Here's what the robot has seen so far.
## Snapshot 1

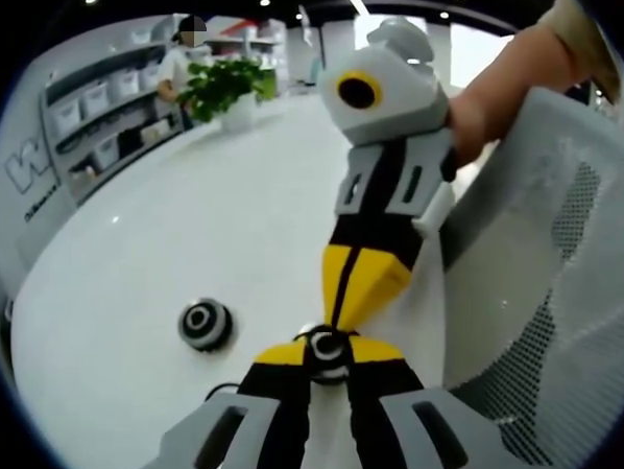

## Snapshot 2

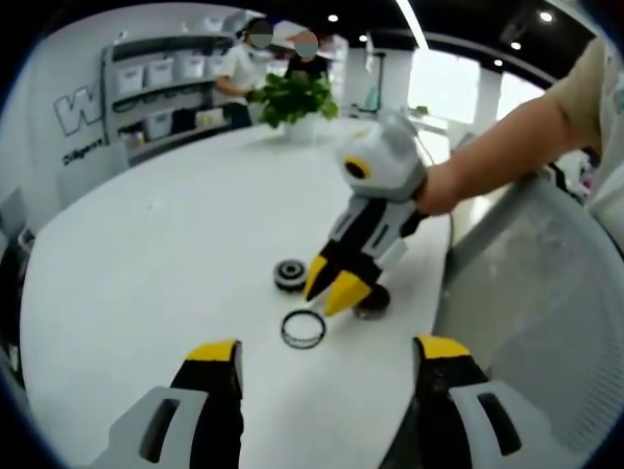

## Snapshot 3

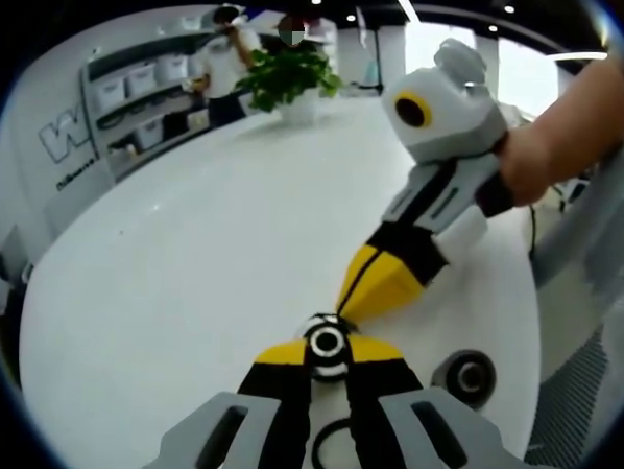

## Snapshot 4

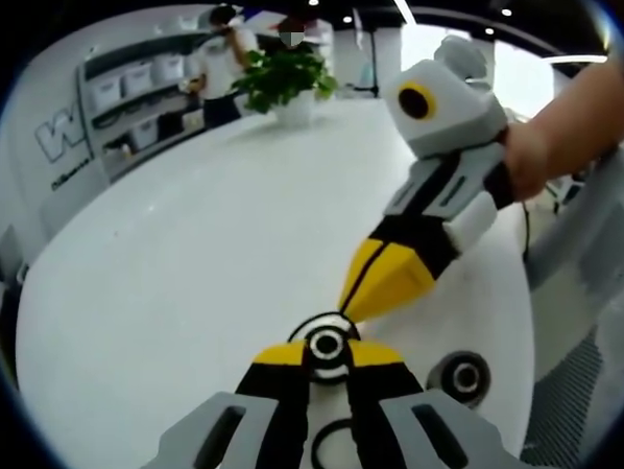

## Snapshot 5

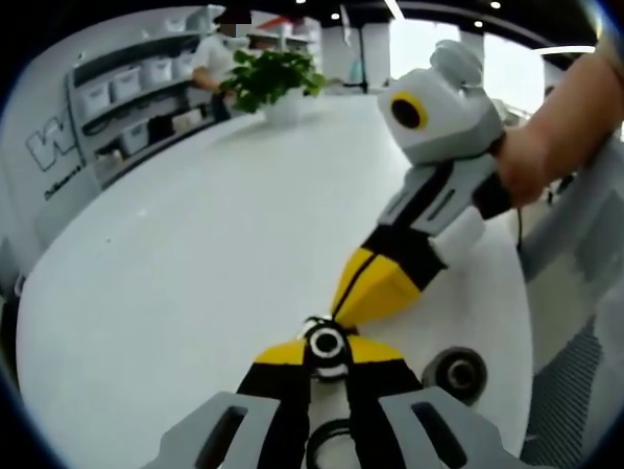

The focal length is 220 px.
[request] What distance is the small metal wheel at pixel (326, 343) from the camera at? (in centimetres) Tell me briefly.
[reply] Maybe 11.9 cm.
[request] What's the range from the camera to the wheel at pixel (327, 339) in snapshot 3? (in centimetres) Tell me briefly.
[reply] Estimated at 12.0 cm.
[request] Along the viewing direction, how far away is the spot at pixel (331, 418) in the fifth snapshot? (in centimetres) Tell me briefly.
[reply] Its depth is about 9.8 cm.
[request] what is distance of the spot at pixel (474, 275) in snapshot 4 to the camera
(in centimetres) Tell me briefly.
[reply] Estimated at 16.4 cm.
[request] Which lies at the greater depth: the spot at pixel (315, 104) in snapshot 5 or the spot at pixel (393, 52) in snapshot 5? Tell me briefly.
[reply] That would be the spot at pixel (393, 52) in snapshot 5.
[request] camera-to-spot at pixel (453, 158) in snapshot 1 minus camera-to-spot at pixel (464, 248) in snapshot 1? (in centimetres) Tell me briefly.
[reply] Close to -8.6 cm.
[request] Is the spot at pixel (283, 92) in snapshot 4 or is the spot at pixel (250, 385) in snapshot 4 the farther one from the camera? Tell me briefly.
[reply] the spot at pixel (283, 92) in snapshot 4
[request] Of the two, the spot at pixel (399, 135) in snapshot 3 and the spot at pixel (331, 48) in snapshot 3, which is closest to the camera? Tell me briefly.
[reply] Should be the spot at pixel (399, 135) in snapshot 3.
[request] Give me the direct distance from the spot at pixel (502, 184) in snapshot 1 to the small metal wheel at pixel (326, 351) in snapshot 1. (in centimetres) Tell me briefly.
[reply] Straight line: 20.7 cm.
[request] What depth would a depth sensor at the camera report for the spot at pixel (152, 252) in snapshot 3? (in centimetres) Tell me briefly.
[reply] It's 24.5 cm away.
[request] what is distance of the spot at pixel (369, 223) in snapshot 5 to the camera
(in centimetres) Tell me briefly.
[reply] The depth is 23.2 cm.
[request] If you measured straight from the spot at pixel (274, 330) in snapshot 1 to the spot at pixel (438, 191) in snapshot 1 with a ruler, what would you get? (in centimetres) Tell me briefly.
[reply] The distance is about 14.1 cm.
